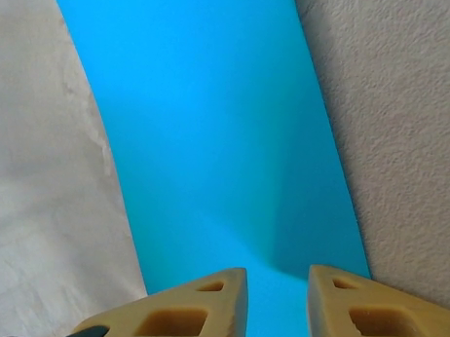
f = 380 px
**Question:** gripper pushed 0.7 inches where it points... still short of the teal paper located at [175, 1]?
**Answer:** yes

**Question:** Which way must you shift to be aligned with the teal paper: left or right?
**Answer:** left

**Question:** wrist view, fingers at the teal paper, up or down?
**Answer:** up

